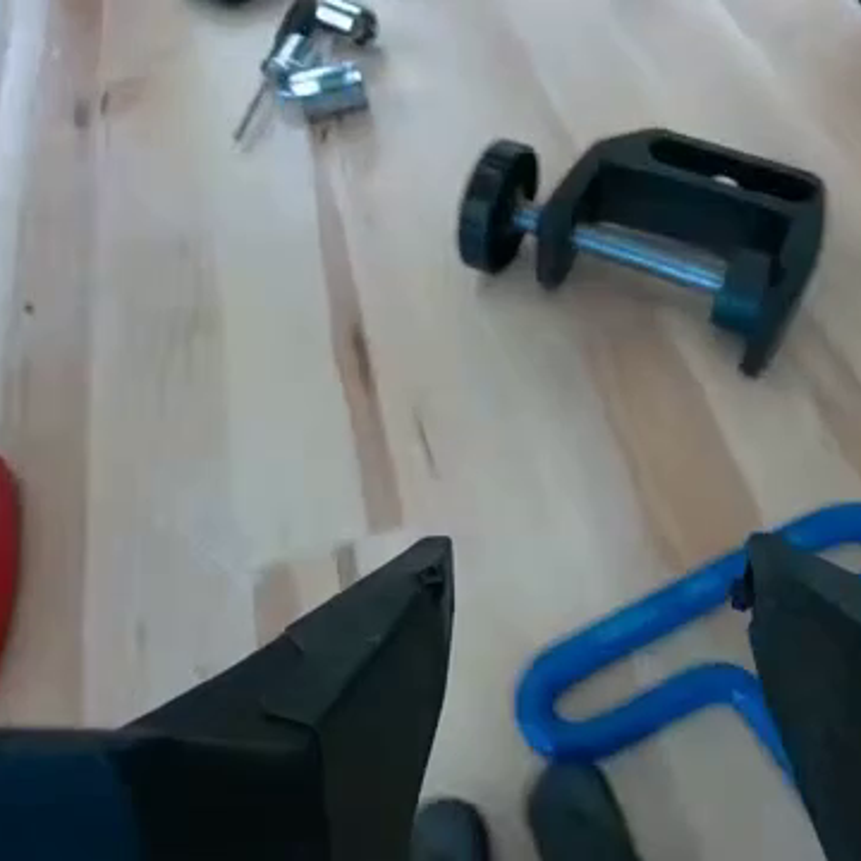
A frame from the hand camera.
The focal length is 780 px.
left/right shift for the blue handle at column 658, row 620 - 0.018m to the right
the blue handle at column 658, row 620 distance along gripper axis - 0.062m
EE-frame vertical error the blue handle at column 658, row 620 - 0.048m down
